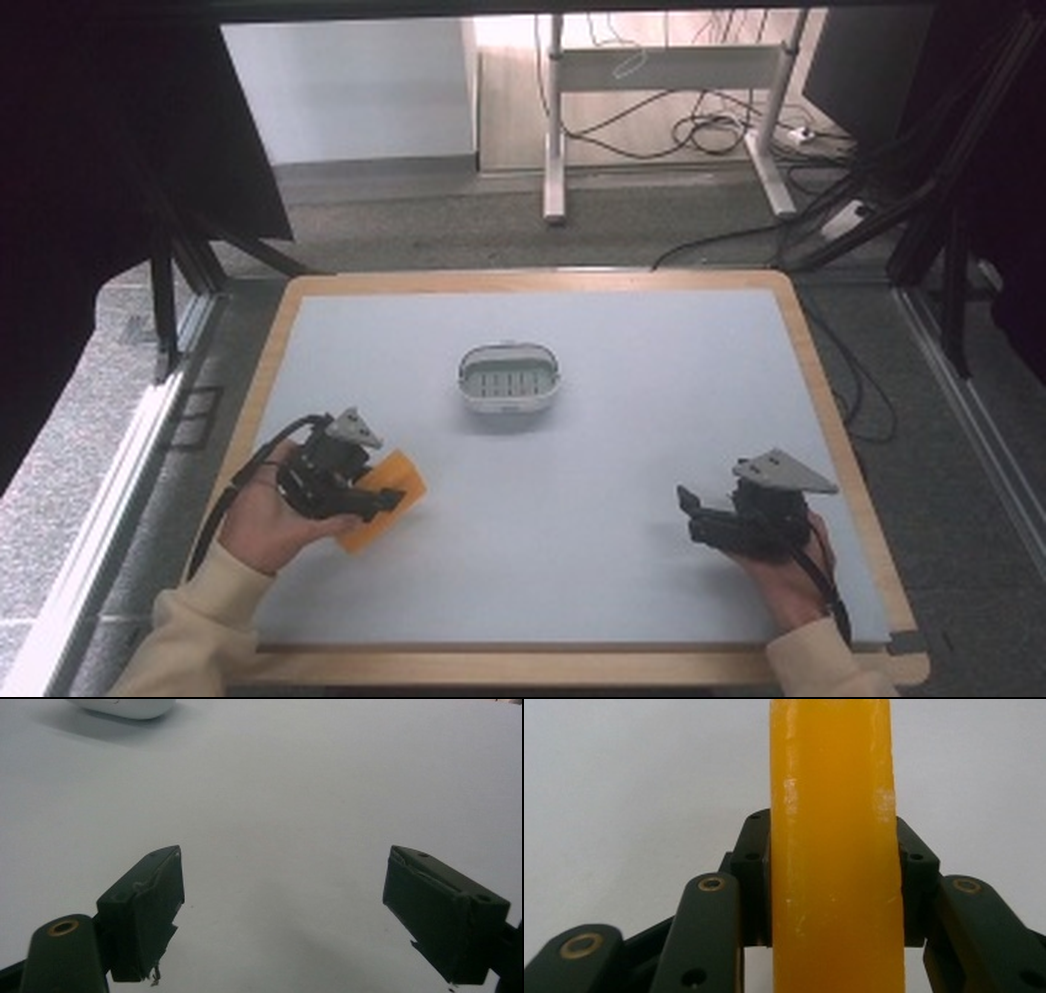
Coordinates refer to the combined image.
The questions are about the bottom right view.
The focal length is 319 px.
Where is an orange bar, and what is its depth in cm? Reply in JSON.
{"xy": [831, 850], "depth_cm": 8.0}
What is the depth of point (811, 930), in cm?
7.7
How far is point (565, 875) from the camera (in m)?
0.17
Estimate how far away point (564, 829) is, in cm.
17.6
